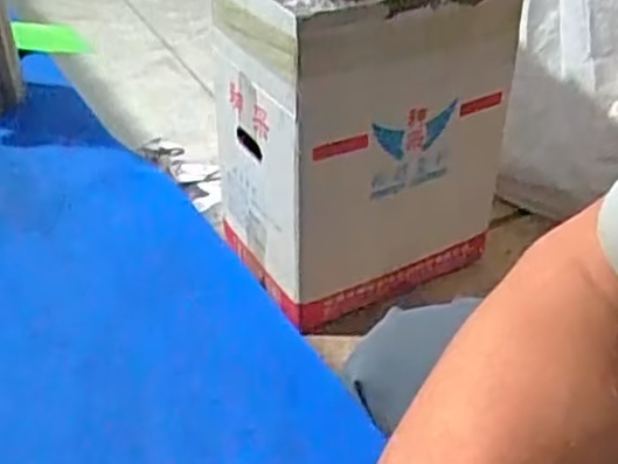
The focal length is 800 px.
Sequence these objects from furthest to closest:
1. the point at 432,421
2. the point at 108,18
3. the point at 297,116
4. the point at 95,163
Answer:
the point at 108,18
the point at 297,116
the point at 95,163
the point at 432,421

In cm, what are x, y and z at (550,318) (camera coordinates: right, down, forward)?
(10.0, 3.6, 33.4)

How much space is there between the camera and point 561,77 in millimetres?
1422

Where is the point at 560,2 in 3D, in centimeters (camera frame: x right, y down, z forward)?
(45.3, -41.3, 144.0)

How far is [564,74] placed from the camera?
4.682 feet

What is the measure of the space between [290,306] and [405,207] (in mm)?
248

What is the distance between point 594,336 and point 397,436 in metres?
0.09

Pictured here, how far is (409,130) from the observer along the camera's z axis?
1.20 metres

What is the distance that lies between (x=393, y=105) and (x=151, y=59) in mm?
1584

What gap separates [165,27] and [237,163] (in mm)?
1545

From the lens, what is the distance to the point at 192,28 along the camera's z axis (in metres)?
2.75

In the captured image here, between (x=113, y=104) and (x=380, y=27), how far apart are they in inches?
52.77

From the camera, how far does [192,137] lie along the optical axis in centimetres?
209.1

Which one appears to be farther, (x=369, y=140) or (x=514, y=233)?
(x=514, y=233)

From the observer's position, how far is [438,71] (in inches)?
45.41

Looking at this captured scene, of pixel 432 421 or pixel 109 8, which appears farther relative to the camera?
pixel 109 8

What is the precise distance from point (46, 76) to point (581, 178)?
1.09 metres

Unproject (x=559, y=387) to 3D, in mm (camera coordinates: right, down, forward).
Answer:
(98, 61, 318)

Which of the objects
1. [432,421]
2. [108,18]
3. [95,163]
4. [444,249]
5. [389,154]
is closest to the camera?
[432,421]

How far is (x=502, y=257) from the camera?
4.960 feet

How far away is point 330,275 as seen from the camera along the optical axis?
1302 millimetres

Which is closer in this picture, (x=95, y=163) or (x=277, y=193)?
(x=95, y=163)

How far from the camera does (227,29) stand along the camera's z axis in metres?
1.17
